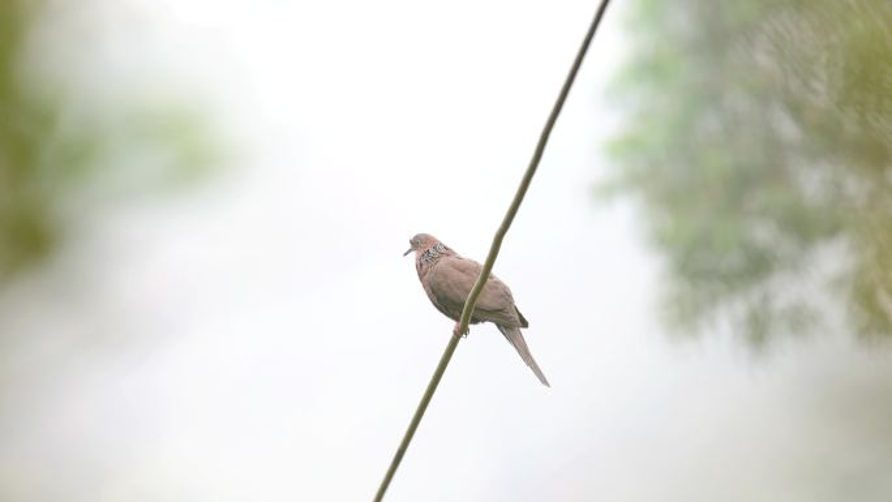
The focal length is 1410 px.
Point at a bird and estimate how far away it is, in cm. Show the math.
Pixel: (457, 290)
Edge pixels: (410, 239), (549, 385)
Apparent size = sqrt((549 - 410)**2 + (385 - 239)**2) = 202 px
Actual size ~ 27.0 cm
Depth = focal length * actual size / apparent size = 1410 * 27.0 / 202 = 188.5 cm
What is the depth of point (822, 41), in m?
0.909
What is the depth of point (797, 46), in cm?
91.7
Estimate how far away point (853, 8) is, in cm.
89.5
